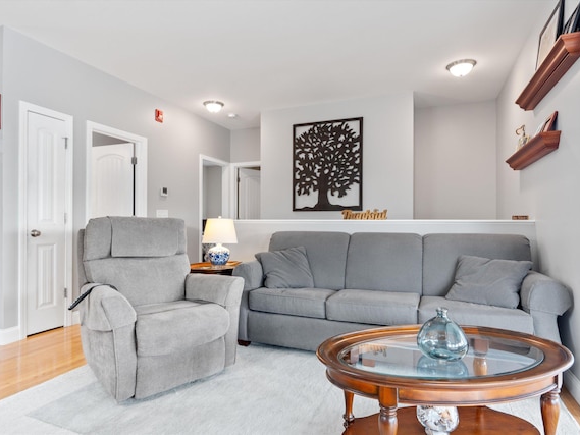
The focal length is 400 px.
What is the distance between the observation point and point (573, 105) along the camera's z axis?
7.44 ft

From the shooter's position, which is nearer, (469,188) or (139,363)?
(139,363)

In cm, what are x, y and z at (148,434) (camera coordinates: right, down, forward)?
(-64, 98, 177)

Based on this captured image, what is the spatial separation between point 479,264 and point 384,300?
2.52 feet

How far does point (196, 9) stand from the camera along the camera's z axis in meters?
2.96

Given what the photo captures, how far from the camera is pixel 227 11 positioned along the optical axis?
299cm

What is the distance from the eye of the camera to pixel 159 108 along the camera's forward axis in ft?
16.0

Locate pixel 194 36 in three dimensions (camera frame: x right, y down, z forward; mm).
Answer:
(-822, -1554, 3369)

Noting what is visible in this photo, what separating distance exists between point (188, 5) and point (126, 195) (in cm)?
236

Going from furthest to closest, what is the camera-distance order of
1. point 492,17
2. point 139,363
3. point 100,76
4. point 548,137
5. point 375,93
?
point 375,93 > point 100,76 > point 492,17 > point 548,137 > point 139,363

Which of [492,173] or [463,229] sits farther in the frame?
[492,173]

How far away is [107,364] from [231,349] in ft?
2.59

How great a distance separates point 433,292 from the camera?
313 cm

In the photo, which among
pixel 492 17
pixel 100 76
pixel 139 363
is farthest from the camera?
pixel 100 76

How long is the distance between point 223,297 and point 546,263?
2291mm

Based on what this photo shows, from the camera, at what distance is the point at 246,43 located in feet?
11.5

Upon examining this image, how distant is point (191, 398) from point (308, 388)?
66cm

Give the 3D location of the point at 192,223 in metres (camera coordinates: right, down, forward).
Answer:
(-1.35, 0.08, 5.42)

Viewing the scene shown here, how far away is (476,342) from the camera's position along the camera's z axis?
166 cm

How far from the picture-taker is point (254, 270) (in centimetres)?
321

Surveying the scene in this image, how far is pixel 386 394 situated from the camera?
3.97 feet

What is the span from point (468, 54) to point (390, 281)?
7.60 feet

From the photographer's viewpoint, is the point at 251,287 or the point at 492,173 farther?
the point at 492,173
